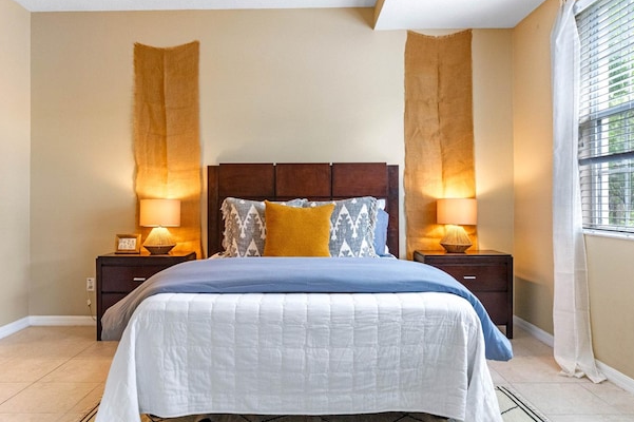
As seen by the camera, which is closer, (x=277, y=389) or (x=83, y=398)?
(x=277, y=389)

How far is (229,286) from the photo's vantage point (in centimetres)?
176

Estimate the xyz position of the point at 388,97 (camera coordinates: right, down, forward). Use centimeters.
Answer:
(63, -100, 354)

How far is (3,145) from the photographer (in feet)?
10.4

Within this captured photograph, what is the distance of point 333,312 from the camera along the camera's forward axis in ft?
5.35

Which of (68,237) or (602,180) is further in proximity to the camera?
(68,237)

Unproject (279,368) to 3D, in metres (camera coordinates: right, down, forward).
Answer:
(-0.15, 0.63, 1.61)

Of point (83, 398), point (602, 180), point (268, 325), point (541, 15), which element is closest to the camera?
point (268, 325)

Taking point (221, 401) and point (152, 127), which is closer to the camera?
point (221, 401)

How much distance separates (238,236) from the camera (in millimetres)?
2846

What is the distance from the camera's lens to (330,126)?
353 cm

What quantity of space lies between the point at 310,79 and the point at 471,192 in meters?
1.72

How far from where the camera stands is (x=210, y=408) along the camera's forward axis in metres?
1.61

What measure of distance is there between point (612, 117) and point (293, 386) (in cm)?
241

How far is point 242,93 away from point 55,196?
73.4 inches

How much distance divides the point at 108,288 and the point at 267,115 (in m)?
1.90

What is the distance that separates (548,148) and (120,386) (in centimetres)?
312

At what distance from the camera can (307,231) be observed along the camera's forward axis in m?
2.64

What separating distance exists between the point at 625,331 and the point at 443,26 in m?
2.67

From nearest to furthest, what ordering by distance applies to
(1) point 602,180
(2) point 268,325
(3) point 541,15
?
(2) point 268,325 < (1) point 602,180 < (3) point 541,15

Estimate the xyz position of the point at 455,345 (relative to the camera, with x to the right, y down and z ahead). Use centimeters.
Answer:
(55, 54, 162)

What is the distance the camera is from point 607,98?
2.48 meters

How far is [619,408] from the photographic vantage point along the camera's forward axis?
2055mm
